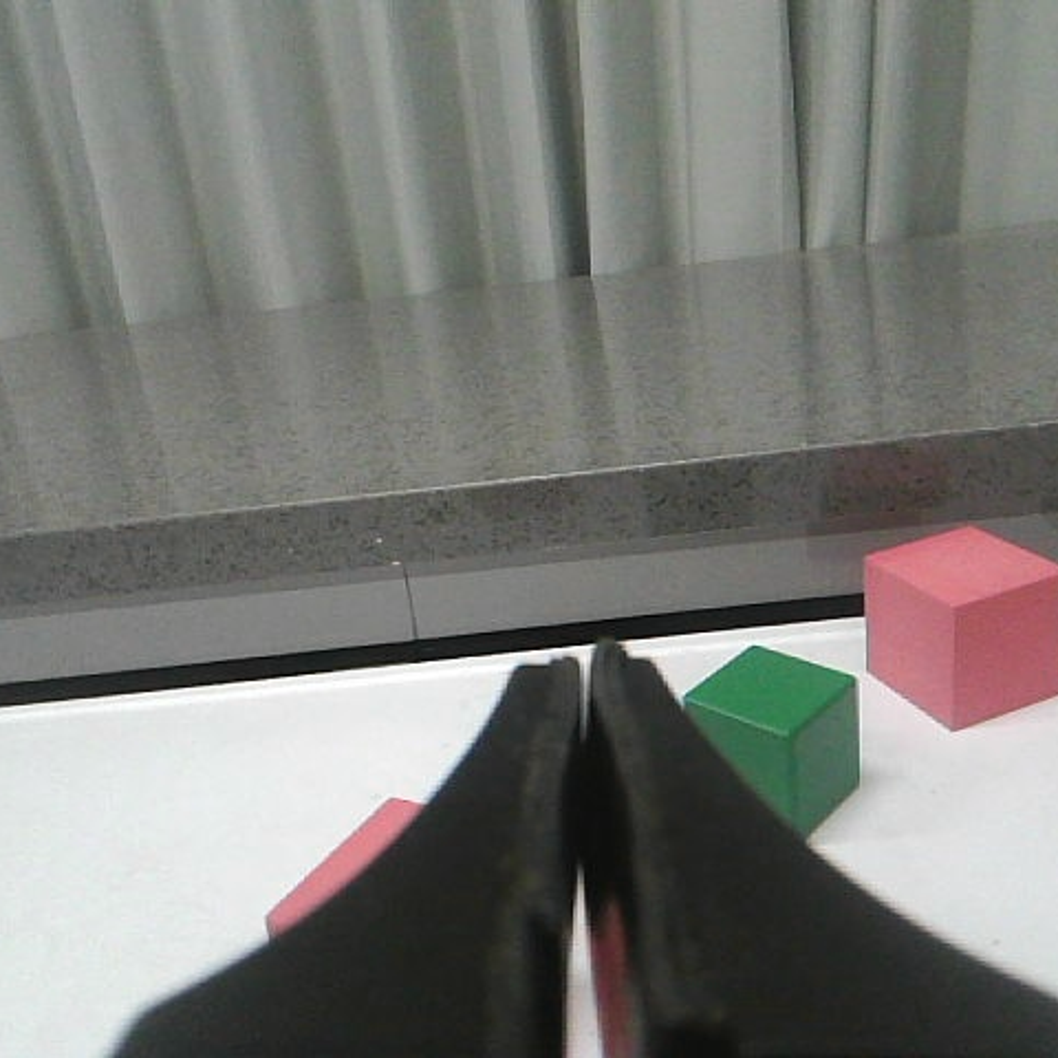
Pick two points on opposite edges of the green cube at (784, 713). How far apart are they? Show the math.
Actual size ≈ 6.7 cm
Opposite edges: (733, 659), (854, 787)
Size in pixels = √((854 - 733)² + (787 - 659)²) = 176 px
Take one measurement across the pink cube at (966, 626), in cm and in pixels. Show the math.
Actual size ≈ 9.2 cm
Opposite edges: (966, 527), (966, 726)
Size in pixels = 726 - 527 = 199 px
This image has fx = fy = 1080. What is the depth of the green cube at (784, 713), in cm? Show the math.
Distance from the camera = focal length × actual size / size in pixels = 1080 × 6.7 / 176 = 41.1 cm
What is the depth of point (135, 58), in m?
1.051
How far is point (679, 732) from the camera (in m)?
0.094
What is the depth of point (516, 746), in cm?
9.2
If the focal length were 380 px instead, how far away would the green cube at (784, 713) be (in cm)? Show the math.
Distance from the camera = focal length × actual size / size in pixels = 380 × 6.7 / 176 = 14.5 cm
